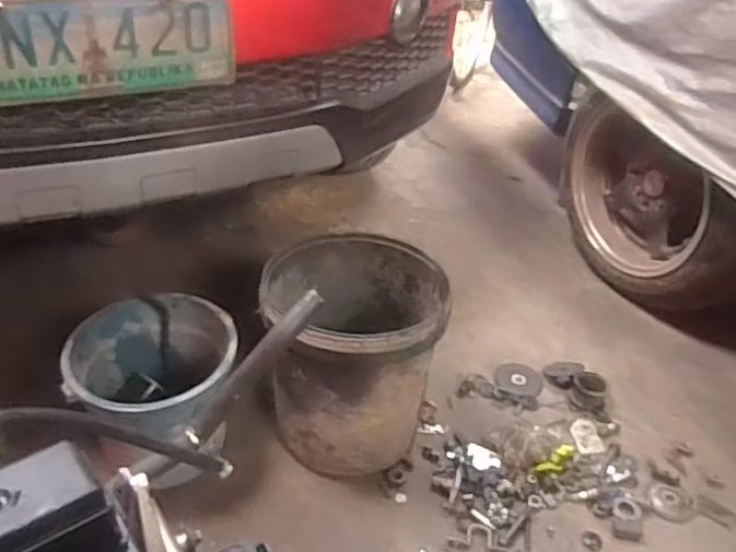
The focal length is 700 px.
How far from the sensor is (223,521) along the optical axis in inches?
42.96

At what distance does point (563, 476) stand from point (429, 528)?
0.26m

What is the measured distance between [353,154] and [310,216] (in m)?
0.77

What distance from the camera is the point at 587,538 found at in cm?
115.2

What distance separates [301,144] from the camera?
1218 mm

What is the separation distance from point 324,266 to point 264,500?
412 mm

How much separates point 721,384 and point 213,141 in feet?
3.59

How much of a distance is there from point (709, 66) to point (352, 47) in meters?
0.71

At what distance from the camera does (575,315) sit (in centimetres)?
156.7

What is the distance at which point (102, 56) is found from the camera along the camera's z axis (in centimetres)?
94.5

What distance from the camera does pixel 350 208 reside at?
6.898 ft

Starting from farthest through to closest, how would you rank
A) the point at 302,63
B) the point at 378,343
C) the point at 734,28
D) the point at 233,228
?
the point at 233,228 > the point at 734,28 > the point at 302,63 > the point at 378,343

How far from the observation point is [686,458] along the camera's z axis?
1.28 metres

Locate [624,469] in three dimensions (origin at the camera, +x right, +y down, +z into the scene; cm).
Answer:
(44.6, 33.5, 125.5)

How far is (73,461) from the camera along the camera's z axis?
459 mm

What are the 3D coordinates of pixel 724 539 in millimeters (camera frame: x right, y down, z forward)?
(564, 416, 1154)

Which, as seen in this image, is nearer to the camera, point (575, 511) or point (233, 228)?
point (575, 511)

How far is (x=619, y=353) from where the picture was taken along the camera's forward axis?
1.47m

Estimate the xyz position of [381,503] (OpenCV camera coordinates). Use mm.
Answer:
(20, 377, 1189)

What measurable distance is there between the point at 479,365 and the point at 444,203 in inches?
29.29

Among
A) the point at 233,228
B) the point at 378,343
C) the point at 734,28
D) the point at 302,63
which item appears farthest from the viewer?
the point at 233,228

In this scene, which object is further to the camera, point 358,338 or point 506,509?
point 506,509

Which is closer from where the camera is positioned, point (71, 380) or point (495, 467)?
point (71, 380)
